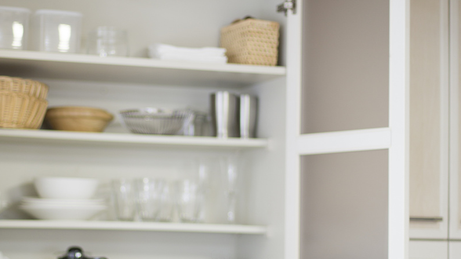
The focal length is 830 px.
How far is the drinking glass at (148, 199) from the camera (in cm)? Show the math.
Edge pixels: (147, 177), (147, 220)
Physical size ≈ 14.6 cm
Size in pixels = 220 - 177 = 43 px
Depth = focal length × physical size / size in pixels = 830 × 14.6 / 43 = 281.8 cm
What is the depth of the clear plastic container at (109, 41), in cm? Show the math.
Edge pixels: (87, 41), (127, 41)
Physical size ≈ 13.5 cm
Size in pixels = 127 - 87 = 40 px
Depth = focal length × physical size / size in pixels = 830 × 13.5 / 40 = 280.1 cm
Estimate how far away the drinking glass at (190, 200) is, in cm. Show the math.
Edge pixels: (190, 178), (190, 222)
Physical size ≈ 14.9 cm
Size in pixels = 222 - 178 = 44 px
Depth = focal length × physical size / size in pixels = 830 × 14.9 / 44 = 281.1 cm
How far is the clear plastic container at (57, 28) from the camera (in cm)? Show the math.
Edge pixels: (32, 31), (81, 31)
Physical size ≈ 15.6 cm
Size in pixels = 81 - 32 = 49 px
Depth = focal length × physical size / size in pixels = 830 × 15.6 / 49 = 264.2 cm
